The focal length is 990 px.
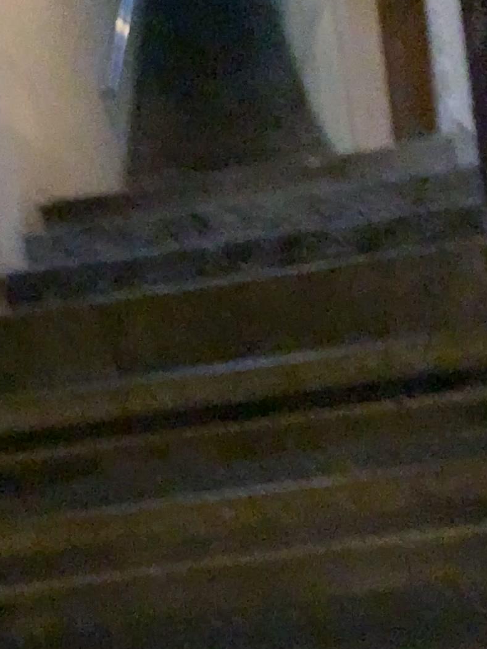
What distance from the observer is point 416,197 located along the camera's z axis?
3.67 meters

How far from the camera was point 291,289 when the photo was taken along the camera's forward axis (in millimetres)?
2030

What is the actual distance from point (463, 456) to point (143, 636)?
61 cm

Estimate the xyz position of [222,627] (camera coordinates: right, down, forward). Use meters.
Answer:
(-0.03, 0.44, 1.41)

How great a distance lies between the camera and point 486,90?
143 inches

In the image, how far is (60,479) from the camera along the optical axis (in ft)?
6.15

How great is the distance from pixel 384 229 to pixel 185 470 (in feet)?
5.88

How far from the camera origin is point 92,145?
4.83m

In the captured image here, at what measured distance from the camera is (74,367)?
200 cm

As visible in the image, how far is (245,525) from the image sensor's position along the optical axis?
1.44 m

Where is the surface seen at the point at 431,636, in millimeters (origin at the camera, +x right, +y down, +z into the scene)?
(255, 425, 1326)

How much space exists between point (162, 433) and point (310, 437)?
269mm

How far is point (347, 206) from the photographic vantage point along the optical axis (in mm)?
3700

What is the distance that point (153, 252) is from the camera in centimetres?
365

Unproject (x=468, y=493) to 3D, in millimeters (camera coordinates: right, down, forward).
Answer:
(335, 252, 1469)
